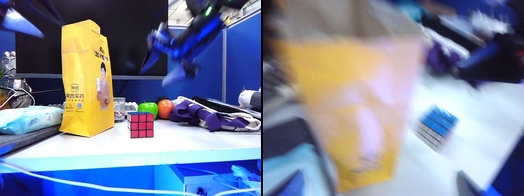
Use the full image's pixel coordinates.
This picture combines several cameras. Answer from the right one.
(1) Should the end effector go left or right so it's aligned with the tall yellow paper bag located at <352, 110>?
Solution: left
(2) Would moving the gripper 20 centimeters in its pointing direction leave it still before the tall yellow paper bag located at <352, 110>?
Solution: no
